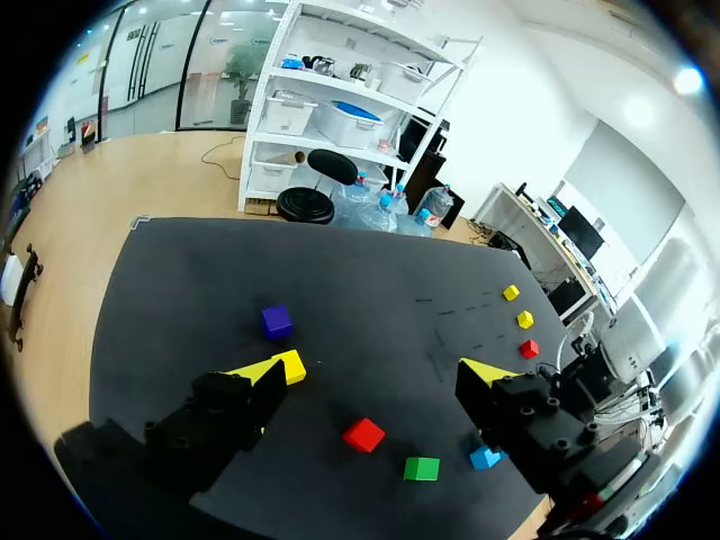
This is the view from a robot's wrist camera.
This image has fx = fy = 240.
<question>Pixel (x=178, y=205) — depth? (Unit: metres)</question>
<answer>1.205 metres</answer>
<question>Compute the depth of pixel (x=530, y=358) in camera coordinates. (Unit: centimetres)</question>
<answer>43.4 centimetres</answer>
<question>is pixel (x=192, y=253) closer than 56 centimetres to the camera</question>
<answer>yes</answer>
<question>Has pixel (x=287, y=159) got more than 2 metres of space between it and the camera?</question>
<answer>no</answer>
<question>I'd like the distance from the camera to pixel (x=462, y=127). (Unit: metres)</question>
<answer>1.988 metres</answer>
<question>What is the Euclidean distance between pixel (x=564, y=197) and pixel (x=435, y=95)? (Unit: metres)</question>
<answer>2.429 metres</answer>
